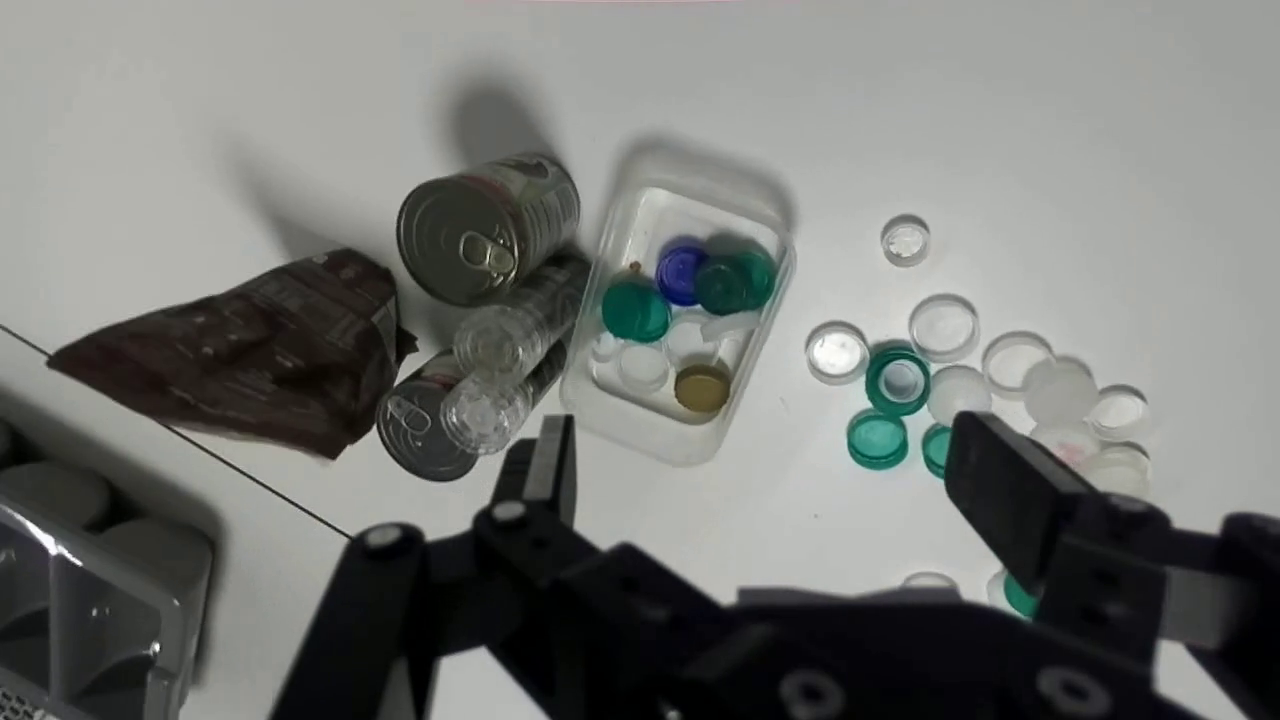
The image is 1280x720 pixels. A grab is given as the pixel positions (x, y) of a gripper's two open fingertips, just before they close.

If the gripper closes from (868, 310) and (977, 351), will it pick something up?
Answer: No

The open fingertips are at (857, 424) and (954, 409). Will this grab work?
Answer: No

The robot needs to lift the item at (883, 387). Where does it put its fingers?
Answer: [[848, 383], [947, 367]]

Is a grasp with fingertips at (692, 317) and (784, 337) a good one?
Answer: Yes

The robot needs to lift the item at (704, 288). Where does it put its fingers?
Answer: [[684, 303], [785, 338]]

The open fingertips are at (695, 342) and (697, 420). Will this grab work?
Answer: Yes

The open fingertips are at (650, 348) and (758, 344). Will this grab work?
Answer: No

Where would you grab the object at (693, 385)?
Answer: [[665, 381], [745, 384]]

